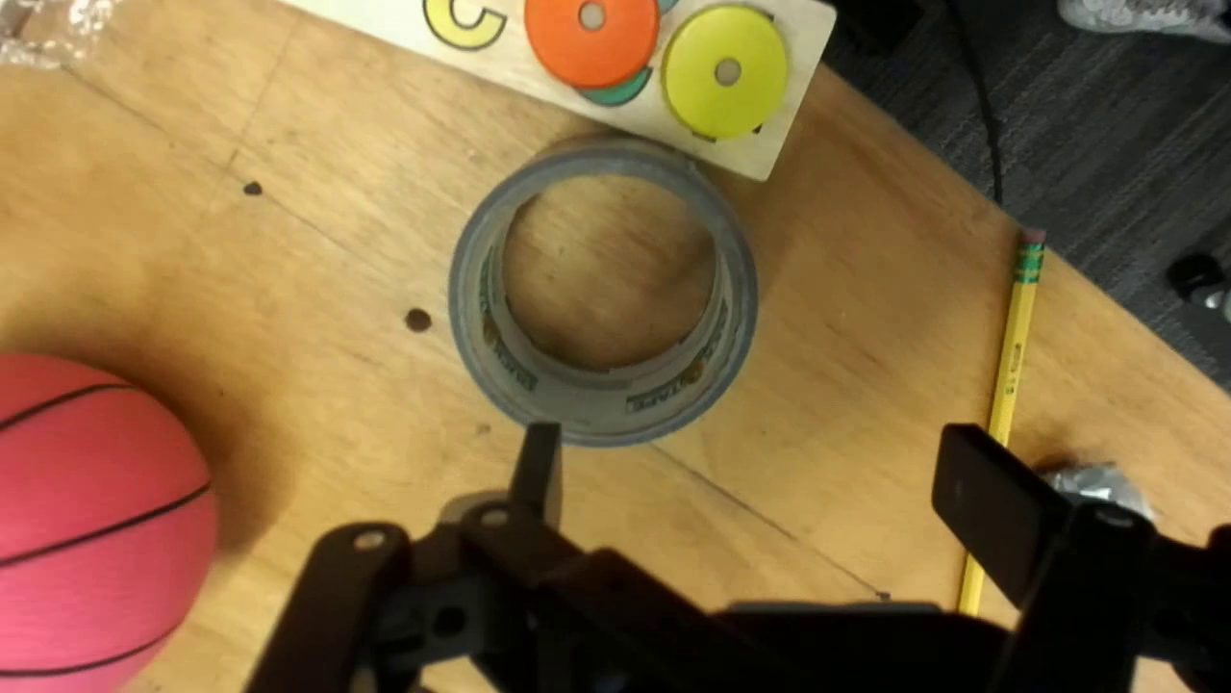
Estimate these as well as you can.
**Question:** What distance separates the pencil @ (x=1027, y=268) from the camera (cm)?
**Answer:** 23.8 cm

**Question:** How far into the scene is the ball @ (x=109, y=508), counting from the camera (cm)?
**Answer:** 21.0 cm

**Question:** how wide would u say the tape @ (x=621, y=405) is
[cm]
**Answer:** 9.0 cm

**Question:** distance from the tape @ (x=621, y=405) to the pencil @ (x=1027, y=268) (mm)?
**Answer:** 145 mm

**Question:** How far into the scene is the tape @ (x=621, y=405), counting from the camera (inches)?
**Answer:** 9.1 in

